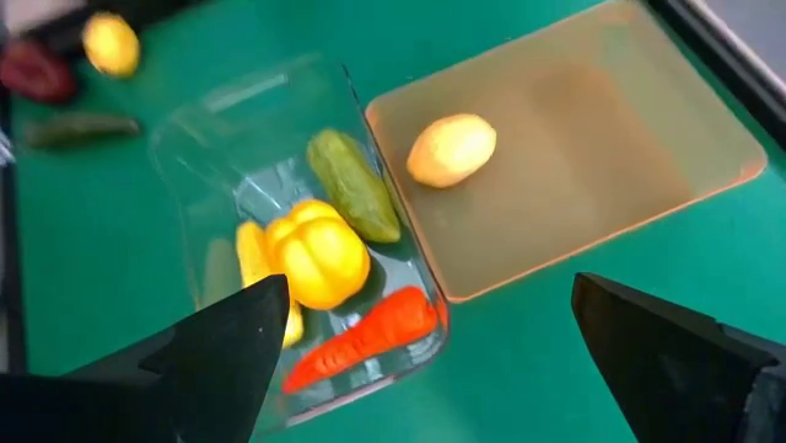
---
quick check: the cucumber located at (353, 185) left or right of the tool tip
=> Confirmed: left.
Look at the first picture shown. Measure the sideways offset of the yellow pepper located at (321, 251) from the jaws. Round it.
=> I'd say 3 inches to the left.
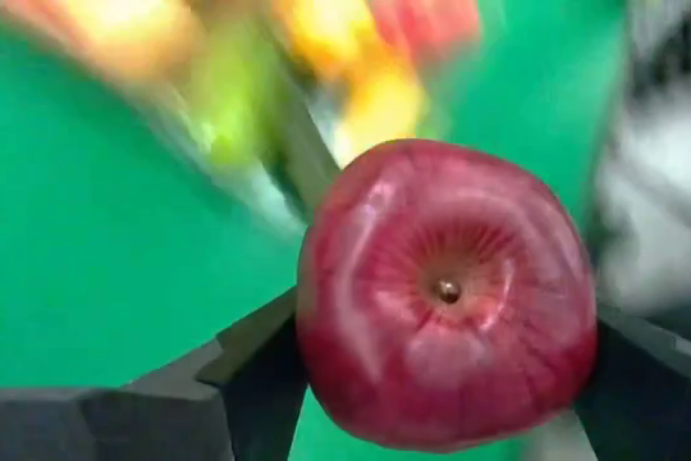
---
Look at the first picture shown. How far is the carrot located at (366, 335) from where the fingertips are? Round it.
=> approx 9 inches
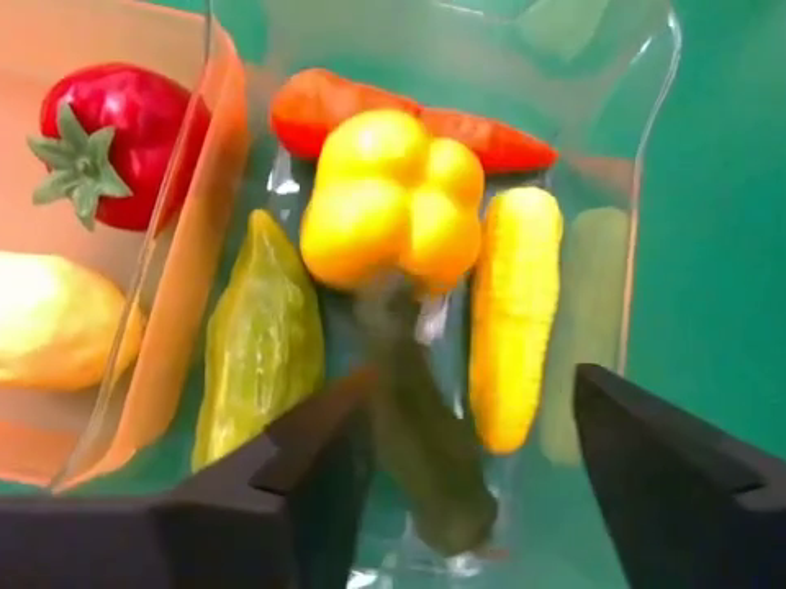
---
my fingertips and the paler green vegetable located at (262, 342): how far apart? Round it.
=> Around 5 inches to the paler green vegetable located at (262, 342).
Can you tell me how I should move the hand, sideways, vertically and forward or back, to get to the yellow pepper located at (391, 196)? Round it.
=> Roughly 1 inch to the left, 1 inch up and 4 inches forward.
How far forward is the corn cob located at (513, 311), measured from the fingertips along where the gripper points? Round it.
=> About 5 inches, forward only.
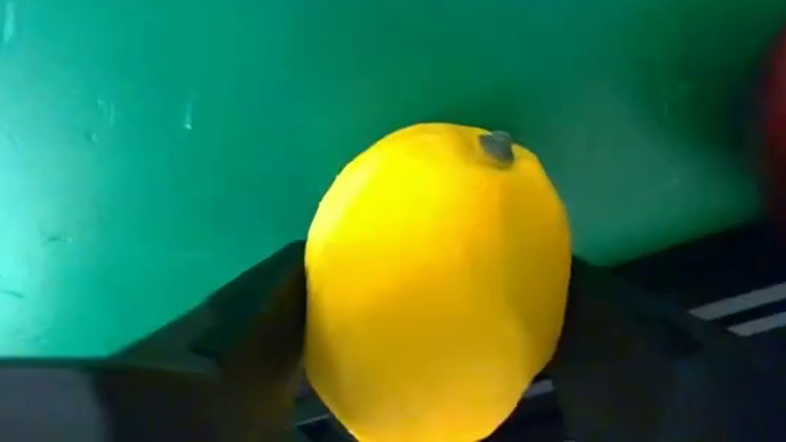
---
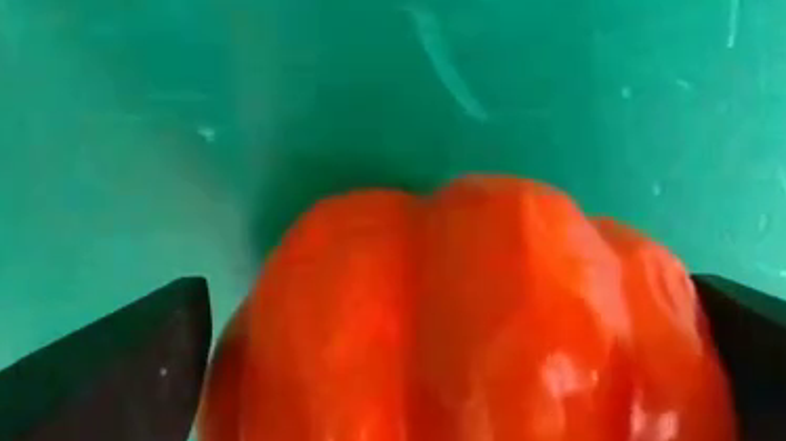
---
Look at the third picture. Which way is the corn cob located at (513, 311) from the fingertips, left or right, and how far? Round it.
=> Estimate: 1 inch to the right.
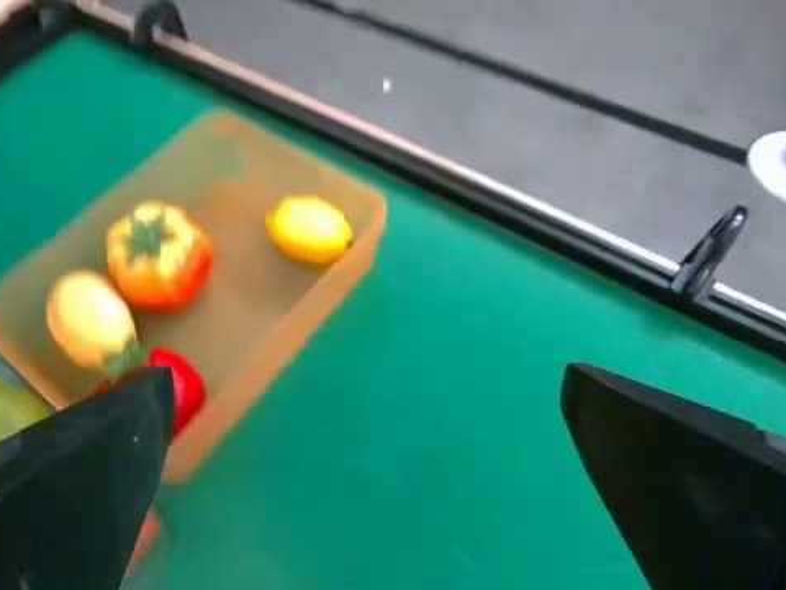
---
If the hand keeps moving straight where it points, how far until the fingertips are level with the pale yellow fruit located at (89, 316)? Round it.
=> About 10 inches, forward only.
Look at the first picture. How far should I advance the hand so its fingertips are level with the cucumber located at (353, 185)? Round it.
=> It's 9 inches.
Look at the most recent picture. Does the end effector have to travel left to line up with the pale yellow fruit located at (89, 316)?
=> Yes.
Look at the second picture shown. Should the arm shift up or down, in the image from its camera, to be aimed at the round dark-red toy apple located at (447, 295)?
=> Nudge it up.
